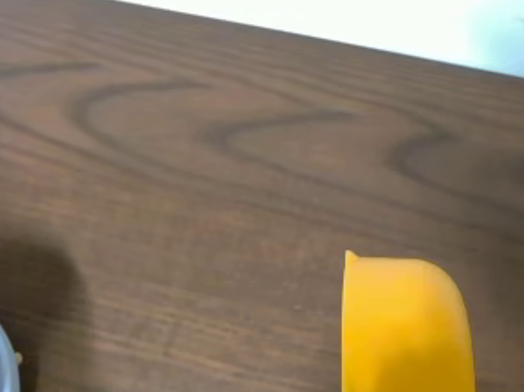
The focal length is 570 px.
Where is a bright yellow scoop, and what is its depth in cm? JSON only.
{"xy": [405, 331], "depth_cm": 11.2}
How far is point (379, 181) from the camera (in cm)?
40.8
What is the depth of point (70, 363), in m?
0.358
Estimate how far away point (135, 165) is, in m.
0.408
